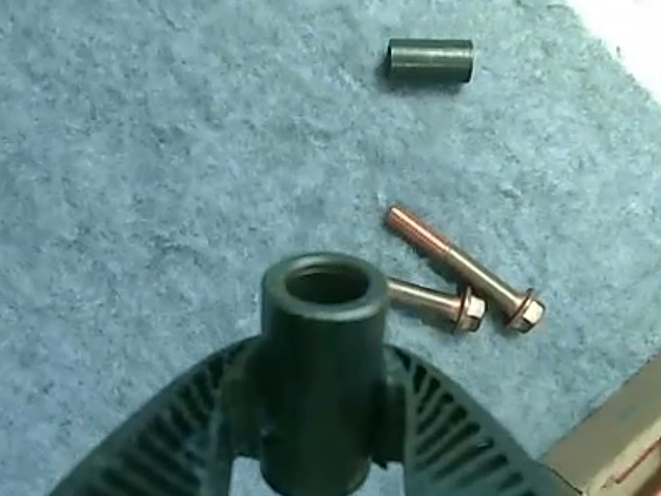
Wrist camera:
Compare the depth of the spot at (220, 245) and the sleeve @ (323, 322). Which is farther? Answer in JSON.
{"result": "spot at (220, 245)"}

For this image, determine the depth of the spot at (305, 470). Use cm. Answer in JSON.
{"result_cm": 11.1}

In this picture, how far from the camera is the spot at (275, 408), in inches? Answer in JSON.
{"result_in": 4.3}

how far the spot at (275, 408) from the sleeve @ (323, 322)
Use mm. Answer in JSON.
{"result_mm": 18}

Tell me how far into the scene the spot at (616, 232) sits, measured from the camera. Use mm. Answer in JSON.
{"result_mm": 314}

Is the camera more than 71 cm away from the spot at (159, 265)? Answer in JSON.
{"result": false}

